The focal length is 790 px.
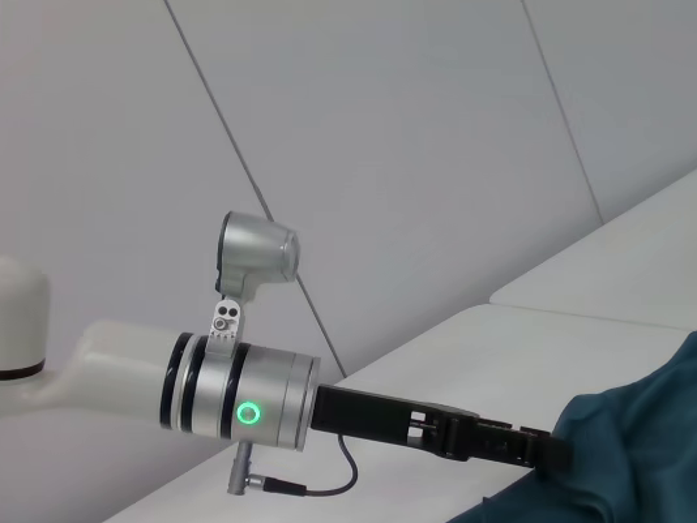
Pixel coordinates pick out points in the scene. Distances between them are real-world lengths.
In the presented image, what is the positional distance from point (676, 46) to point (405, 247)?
443mm

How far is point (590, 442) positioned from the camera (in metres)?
0.479

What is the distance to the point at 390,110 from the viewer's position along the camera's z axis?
35.18 inches

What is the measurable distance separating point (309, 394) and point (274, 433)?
2.9 cm

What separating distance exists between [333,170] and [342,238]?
3.01 inches

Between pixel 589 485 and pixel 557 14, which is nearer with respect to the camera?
pixel 589 485

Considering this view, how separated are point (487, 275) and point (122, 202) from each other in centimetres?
42.5

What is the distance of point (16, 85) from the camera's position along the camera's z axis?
76.7 centimetres

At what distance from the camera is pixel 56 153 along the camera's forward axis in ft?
2.574

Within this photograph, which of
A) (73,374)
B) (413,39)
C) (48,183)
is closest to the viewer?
(73,374)

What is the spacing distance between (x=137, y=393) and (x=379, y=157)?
0.515 meters

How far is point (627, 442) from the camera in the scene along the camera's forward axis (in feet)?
1.577

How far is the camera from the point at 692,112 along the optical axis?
1.018 m

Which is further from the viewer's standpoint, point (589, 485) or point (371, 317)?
point (371, 317)

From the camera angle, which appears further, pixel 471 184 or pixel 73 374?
pixel 471 184

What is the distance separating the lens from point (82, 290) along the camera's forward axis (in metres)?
0.804

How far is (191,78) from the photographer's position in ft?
2.685

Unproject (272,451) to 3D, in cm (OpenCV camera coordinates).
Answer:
(-7.2, 18.0, 74.8)

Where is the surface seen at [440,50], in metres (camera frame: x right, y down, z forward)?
(0.105, -0.241, 0.904)

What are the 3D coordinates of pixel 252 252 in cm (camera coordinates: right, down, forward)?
(-5.5, -0.5, 45.3)

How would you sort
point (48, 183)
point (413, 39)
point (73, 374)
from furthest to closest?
1. point (413, 39)
2. point (48, 183)
3. point (73, 374)

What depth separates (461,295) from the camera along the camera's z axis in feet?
3.077

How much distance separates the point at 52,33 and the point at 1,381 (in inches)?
17.44
